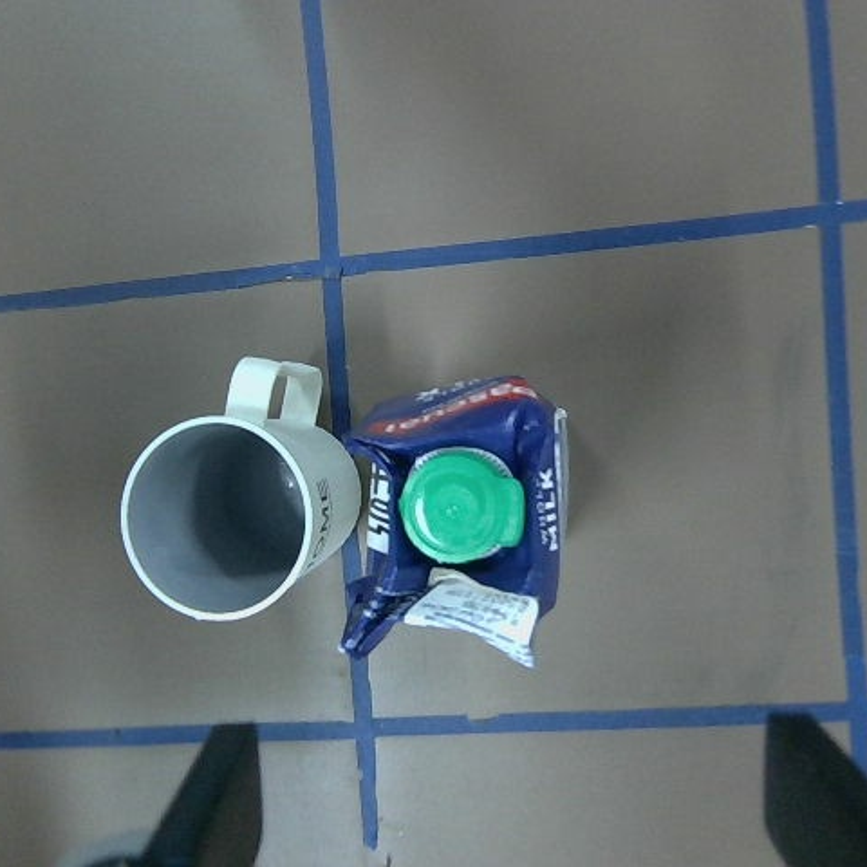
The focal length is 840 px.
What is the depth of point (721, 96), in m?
0.396
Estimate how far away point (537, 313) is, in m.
0.414
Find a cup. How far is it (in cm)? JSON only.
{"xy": [242, 497], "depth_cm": 43.3}
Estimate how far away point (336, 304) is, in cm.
42.7
